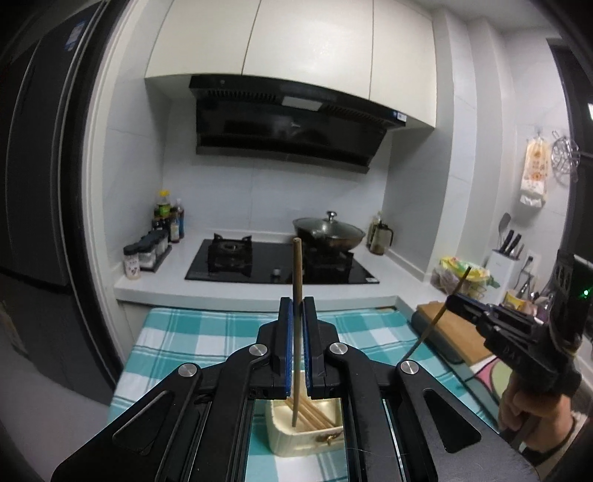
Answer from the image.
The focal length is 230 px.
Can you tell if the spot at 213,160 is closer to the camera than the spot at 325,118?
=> No.
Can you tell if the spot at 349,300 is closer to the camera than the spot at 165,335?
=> No.
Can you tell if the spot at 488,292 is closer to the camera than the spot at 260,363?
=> No.
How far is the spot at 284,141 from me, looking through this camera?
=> ~96.3 cm.
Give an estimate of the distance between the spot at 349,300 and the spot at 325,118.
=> ~77.2 cm.
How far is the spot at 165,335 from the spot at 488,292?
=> ~121.7 cm.
